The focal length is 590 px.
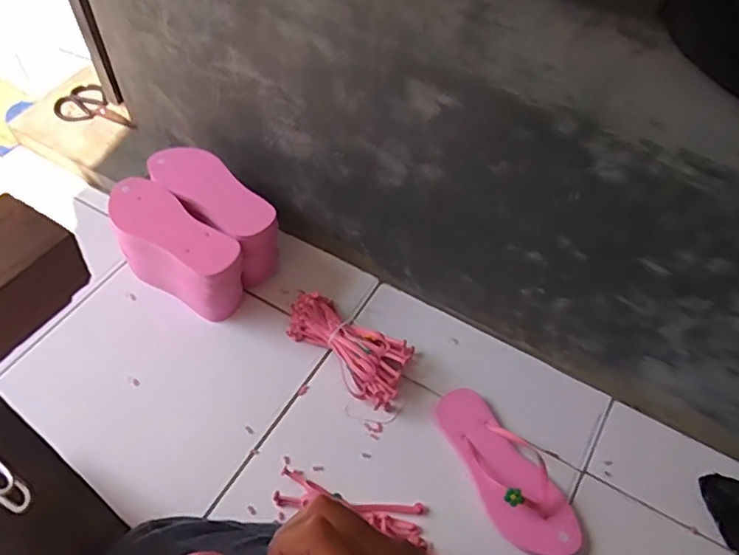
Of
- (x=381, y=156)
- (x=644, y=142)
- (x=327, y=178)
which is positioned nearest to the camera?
(x=644, y=142)

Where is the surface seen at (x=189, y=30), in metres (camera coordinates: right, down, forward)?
(-0.253, -0.347, 0.827)

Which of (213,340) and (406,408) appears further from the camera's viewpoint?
(213,340)

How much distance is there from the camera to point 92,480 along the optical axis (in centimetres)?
73.9

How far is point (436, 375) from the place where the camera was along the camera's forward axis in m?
0.871

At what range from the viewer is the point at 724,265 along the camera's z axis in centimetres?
61.1

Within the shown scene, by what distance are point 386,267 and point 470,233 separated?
20.0 cm

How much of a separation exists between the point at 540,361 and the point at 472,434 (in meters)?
0.170

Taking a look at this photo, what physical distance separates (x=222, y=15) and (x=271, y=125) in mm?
160

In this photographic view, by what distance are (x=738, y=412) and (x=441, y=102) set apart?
1.733 ft

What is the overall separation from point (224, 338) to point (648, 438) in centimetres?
63.5

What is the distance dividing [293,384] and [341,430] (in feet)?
0.321

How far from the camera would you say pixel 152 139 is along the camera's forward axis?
3.475ft

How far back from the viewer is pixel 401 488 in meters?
0.768

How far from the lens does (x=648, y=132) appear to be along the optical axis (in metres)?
0.562

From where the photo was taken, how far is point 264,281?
0.965 meters

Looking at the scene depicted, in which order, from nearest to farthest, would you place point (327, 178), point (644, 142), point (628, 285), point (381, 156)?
1. point (644, 142)
2. point (628, 285)
3. point (381, 156)
4. point (327, 178)

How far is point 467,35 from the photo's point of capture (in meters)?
0.601

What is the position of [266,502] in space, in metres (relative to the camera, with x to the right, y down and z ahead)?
(-0.134, 0.292, 0.762)

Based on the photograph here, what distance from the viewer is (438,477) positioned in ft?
2.525

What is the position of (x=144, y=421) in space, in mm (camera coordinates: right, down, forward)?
(-314, 202, 822)

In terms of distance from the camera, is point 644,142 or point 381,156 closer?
point 644,142

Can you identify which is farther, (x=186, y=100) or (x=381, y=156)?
(x=186, y=100)
